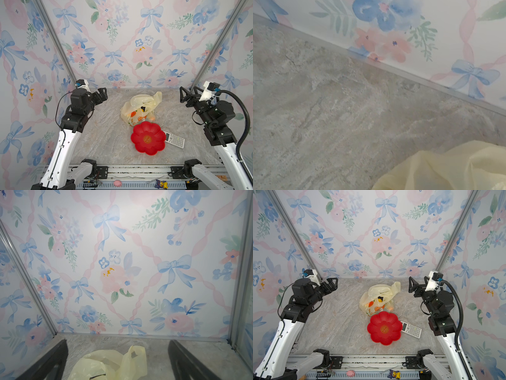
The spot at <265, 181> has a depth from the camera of 45.8 centimeters.
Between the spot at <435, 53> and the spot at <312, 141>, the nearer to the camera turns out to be the spot at <312, 141>.
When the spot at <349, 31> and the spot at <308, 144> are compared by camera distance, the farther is the spot at <349, 31>.
